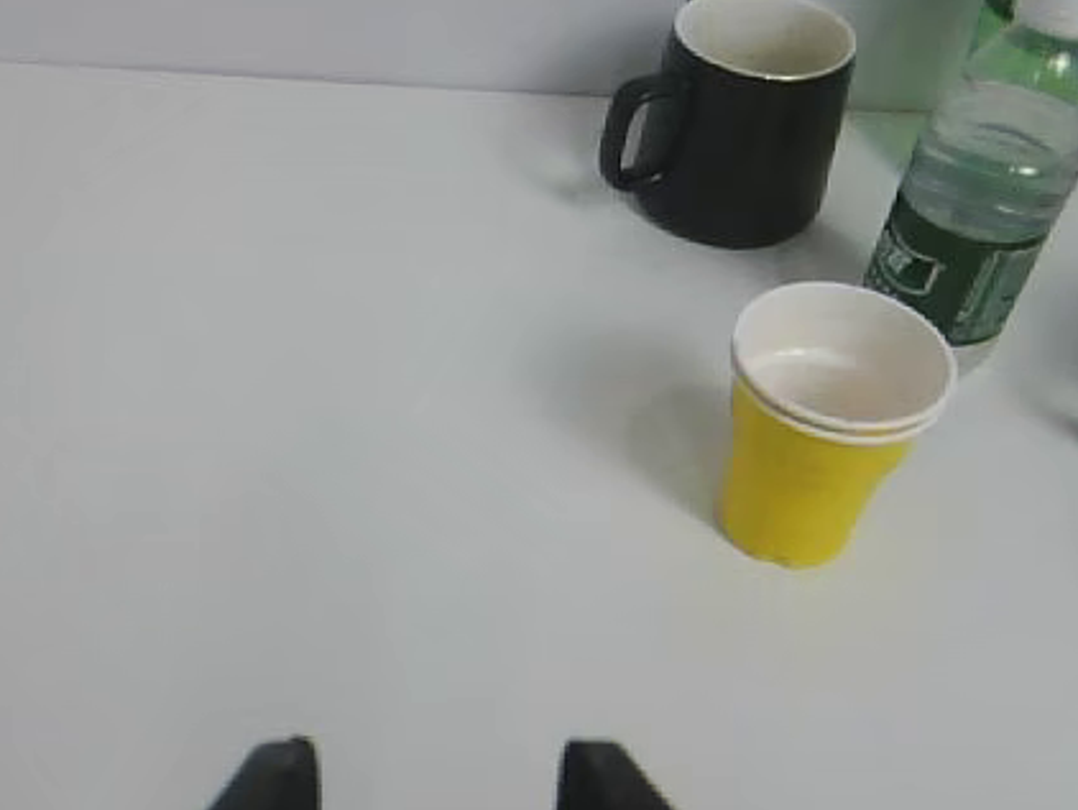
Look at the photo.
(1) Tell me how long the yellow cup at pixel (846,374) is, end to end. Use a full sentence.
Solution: Judging from the image, the yellow cup at pixel (846,374) is about 9.7 cm long.
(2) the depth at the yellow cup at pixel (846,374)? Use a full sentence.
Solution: The estimated depth of the yellow cup at pixel (846,374) from the camera is 43.8 cm.
